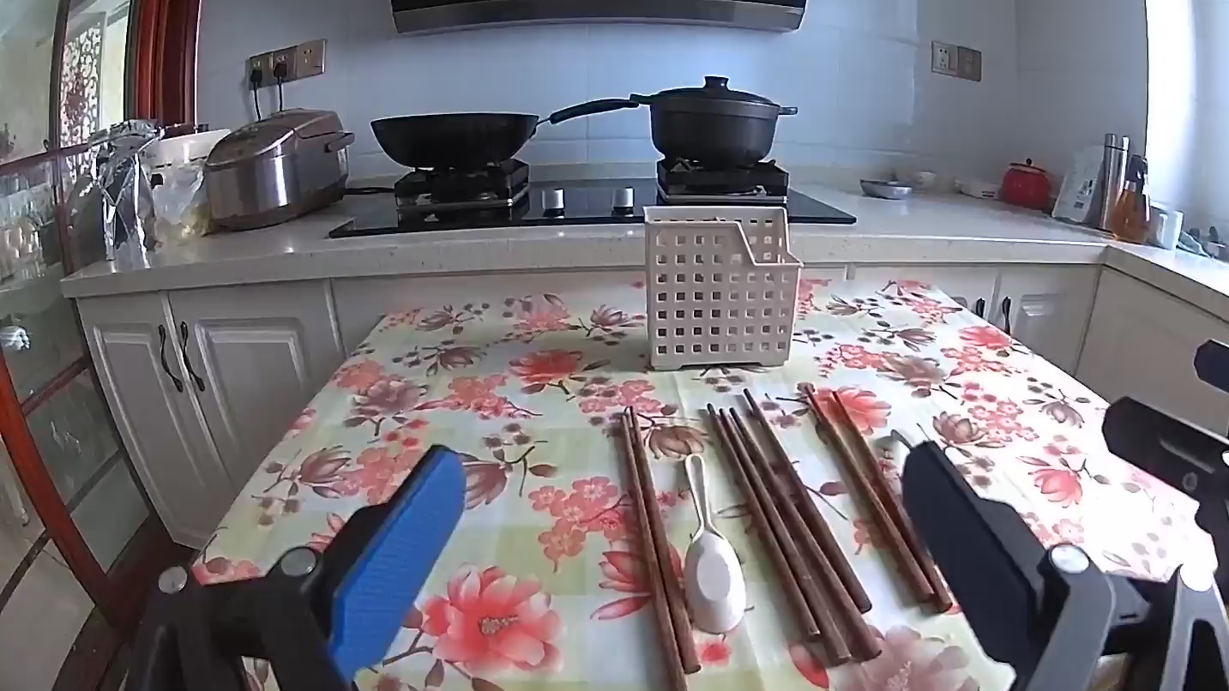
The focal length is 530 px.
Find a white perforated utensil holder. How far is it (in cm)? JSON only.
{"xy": [719, 295], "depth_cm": 49.9}
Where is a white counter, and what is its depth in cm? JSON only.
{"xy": [258, 252], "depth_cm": 59.8}
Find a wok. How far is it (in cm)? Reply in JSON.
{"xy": [455, 141], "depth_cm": 75.7}
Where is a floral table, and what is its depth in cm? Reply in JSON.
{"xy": [481, 389], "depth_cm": 47.0}
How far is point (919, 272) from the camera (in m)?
0.75
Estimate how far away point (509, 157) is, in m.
0.87
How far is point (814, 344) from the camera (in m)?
0.58
